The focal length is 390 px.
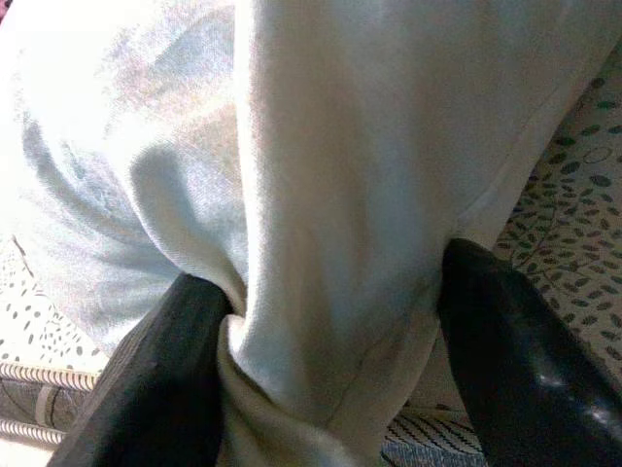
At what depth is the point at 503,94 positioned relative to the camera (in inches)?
3.57

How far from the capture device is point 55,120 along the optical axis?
0.090 metres

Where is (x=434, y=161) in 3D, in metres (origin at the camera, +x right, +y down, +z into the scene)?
(0.025, -0.014, 0.082)

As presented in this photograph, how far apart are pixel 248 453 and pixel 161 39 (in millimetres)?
73

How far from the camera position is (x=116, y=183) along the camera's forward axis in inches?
3.13

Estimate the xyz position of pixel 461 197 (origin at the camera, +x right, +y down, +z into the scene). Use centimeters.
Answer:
(3.4, -0.7, 9.1)

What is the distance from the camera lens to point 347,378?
3.18 inches

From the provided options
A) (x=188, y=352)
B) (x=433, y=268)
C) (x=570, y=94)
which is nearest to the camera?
(x=188, y=352)

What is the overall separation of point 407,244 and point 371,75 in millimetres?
34

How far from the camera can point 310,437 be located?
0.209 feet

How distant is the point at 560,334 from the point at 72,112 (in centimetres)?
10.2

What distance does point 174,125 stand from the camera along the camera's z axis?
6.9 cm

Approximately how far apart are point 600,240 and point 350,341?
9.0cm

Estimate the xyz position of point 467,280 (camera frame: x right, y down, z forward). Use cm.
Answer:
(3.1, 1.0, 7.9)

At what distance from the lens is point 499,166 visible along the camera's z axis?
99 mm

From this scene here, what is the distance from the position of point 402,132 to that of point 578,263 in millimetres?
83

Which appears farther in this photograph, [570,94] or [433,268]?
[570,94]

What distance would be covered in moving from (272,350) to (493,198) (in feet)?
0.229

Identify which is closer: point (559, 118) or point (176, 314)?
point (176, 314)

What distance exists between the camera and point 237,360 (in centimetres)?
6.6

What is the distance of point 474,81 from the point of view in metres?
0.082

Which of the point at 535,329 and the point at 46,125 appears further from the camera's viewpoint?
the point at 46,125

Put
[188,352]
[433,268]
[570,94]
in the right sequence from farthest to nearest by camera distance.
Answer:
[570,94] > [433,268] > [188,352]
